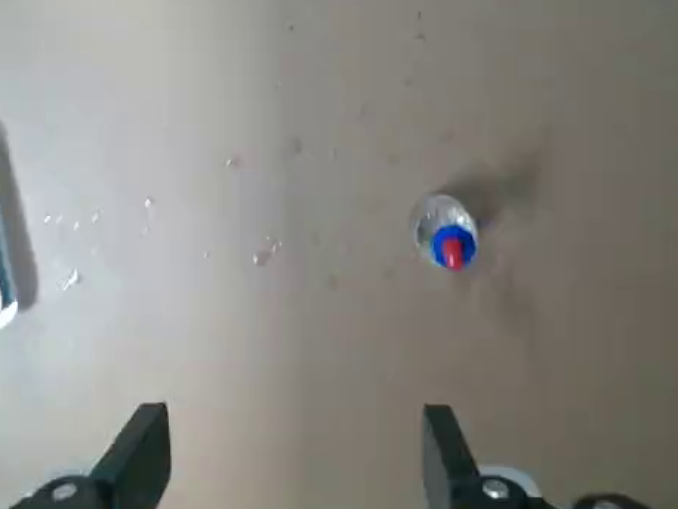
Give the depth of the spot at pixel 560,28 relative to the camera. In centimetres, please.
The camera is 50.9 centimeters from the spot at pixel 560,28.
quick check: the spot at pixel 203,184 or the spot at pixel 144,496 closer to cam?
That's the spot at pixel 144,496.
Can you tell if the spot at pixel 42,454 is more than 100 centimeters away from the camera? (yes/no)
No.
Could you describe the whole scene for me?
A camera looks down on a plain greyish-beige surface with a small clear bottle with a blue and red top standing to the right of centre. Clear droplets are scattered over the surface, and part of a bluish object shows at the left edge. Two dark gripper fingers reach in from the bottom.
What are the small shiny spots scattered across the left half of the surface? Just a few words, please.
Drops of clear liquid
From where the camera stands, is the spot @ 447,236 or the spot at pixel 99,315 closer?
Should be the spot @ 447,236.
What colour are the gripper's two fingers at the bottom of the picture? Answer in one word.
Black
